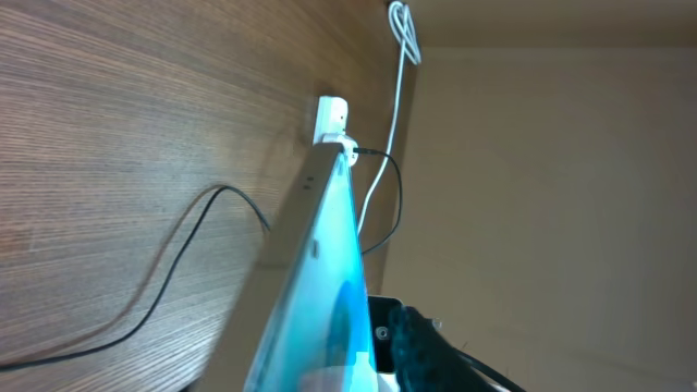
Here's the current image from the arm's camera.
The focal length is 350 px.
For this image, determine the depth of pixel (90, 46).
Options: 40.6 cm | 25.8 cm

25.8 cm

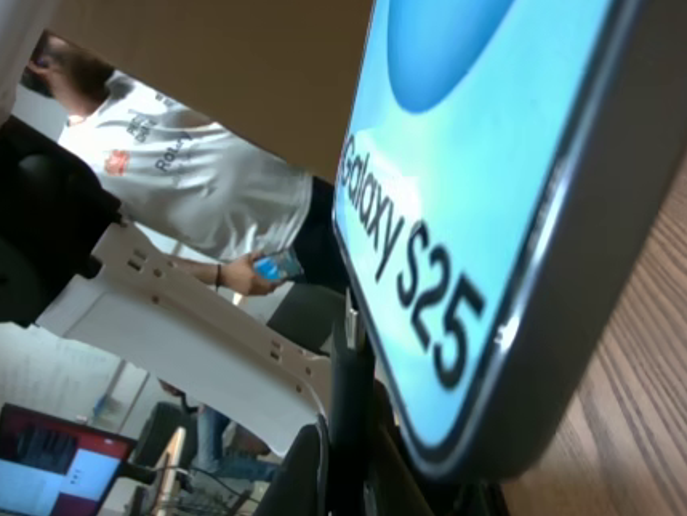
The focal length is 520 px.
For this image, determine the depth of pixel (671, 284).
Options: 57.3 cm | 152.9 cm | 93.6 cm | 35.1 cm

35.1 cm

